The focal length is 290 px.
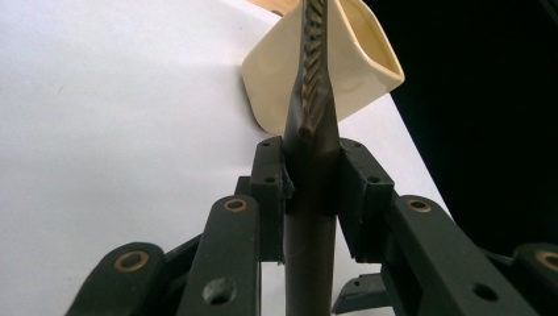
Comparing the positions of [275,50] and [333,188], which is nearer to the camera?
[333,188]

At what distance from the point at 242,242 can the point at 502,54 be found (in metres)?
1.24

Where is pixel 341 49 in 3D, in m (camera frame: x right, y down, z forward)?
(0.041, -0.072, 0.189)

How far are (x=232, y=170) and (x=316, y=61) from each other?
0.14 m

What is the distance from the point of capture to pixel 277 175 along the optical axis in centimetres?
8.2

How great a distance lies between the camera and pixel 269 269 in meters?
0.20

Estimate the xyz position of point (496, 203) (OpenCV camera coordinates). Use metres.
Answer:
(0.752, 0.156, 0.979)

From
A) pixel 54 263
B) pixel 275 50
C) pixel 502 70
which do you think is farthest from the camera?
pixel 502 70

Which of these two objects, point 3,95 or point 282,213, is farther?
point 3,95

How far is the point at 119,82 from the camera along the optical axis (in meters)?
0.19

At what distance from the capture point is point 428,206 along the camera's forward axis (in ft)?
0.24

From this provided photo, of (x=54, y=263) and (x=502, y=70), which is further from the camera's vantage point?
(x=502, y=70)

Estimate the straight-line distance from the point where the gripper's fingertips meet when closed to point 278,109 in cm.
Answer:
12.8

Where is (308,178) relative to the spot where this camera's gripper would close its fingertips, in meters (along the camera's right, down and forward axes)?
(0.000, 0.005, -0.018)

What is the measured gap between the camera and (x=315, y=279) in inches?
3.96

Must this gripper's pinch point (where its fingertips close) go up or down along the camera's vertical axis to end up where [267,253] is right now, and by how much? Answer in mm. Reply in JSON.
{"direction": "down", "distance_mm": 26}

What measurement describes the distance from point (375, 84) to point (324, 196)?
147mm

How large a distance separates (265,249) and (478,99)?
1.19m

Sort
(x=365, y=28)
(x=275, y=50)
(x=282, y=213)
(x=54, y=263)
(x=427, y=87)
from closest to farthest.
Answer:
(x=282, y=213) < (x=54, y=263) < (x=275, y=50) < (x=365, y=28) < (x=427, y=87)

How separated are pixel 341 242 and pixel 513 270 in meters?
0.22

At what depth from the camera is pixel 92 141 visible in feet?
0.52

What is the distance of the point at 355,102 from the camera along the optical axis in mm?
229

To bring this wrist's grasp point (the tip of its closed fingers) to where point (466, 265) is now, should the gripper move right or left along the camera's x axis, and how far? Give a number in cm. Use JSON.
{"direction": "right", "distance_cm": 2.5}

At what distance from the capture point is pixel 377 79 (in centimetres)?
20.6

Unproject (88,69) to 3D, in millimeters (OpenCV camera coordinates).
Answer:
(-118, -55, 175)

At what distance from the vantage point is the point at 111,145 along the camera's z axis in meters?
0.17

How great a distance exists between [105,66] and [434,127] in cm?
117.5
